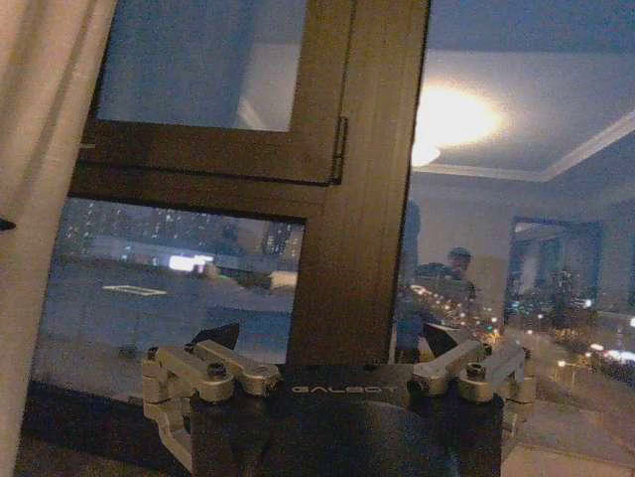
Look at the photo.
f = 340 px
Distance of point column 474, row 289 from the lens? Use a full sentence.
Point column 474, row 289 sits 65.8 cm from the camera.
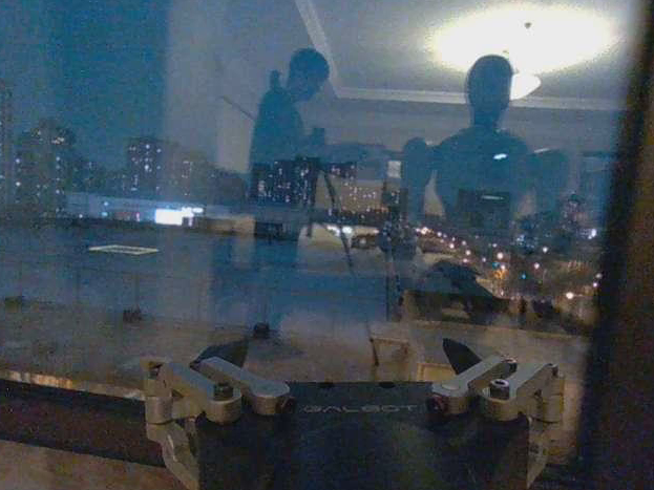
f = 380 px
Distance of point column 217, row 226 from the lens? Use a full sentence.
Point column 217, row 226 sits 65.9 cm from the camera.
